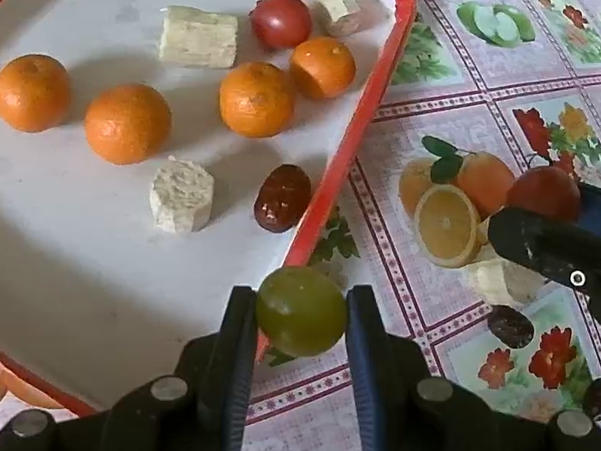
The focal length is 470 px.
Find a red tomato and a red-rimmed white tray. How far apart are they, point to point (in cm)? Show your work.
Red tomato: pixel (281, 21), depth ≈ 22.9 cm
Red-rimmed white tray: pixel (359, 128), depth ≈ 21.1 cm
Offset in the image plane ≈ 6.8 cm
Depth offset = 22.9 − 21.1 = 1.8 cm
Straight-line distance = √(offset in the image plane² + depth offset²) = √(6.8² + 1.8²) = 7.0 cm
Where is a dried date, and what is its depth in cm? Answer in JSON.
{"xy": [281, 195], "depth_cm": 19.4}
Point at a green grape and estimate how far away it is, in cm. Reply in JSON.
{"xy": [302, 311], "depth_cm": 10.8}
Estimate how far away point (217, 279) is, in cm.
18.7
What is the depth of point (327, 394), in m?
0.186
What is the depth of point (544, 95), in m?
0.315
